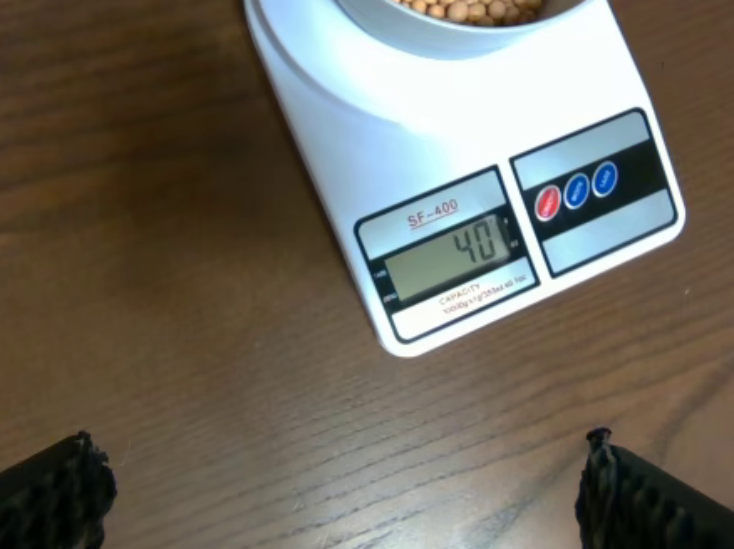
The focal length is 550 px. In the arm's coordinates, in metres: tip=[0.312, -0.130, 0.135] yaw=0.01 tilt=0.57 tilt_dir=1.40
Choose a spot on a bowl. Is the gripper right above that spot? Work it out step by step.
Bowl: pixel (436, 39)
Going straight down, the gripper lands at: (307, 394)
Gap right in the image ≈ 0.036 m
Gap up in the image ≈ 0.120 m
Image right, in the arm's axes = (cos(yaw), sin(yaw)) = (cos(0.01), sin(0.01)) = (1.000, 0.010)
Image up, in the arm's axes = (-sin(yaw), cos(yaw)) = (-0.010, 1.000)
Move = gap right · image right + gap up · image up = 0.036 · (1.000, 0.010) + 0.120 · (-0.010, 1.000) = (0.035, 0.120) m
Goal = tip + move = (0.312, -0.130) + (0.035, 0.120) = (0.347, -0.010) m
Distance to move = √(0.035² + 0.120²) = 0.125 m
Lined up (within 0.02 m)? 0.125 ≥ 0.02, so no
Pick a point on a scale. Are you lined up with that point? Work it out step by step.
Scale: pixel (488, 158)
Going straight down, the gripper lands at: (307, 394)
Gap right in the image ≈ 0.074 m
Gap up in the image ≈ 0.100 m
Image right, in the arm's axes = (cos(yaw), sin(yaw)) = (cos(0.01), sin(0.01)) = (1.000, 0.010)
Image up, in the arm's axes = (-sin(yaw), cos(yaw)) = (-0.010, 1.000)
Move = gap right · image right + gap up · image up = 0.074 · (1.000, 0.010) + 0.100 · (-0.010, 1.000) = (0.073, 0.101) m
Goal = tip + move = (0.312, -0.130) + (0.073, 0.101) = (0.385, -0.029) m
Distance to move = √(0.073² + 0.101²) = 0.125 m
Lined up (within 0.02 m)? 0.125 ≥ 0.02, so no
